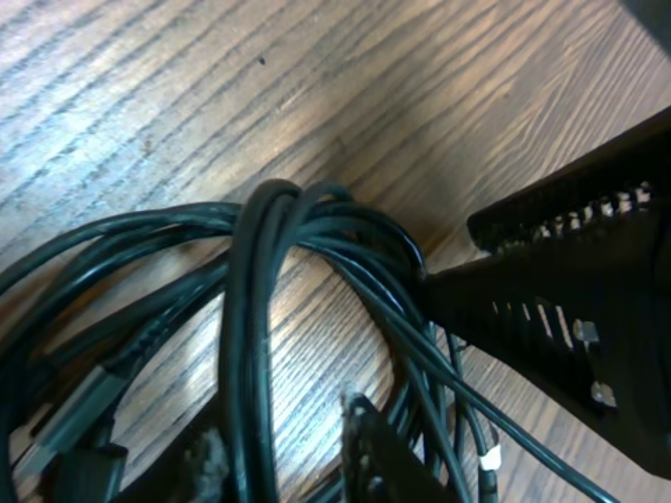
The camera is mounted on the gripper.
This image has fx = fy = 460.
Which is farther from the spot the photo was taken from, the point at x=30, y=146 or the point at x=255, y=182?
the point at x=255, y=182

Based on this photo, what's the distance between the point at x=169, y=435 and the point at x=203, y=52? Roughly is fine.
Roughly 11 cm in a straight line.

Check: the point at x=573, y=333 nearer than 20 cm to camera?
yes

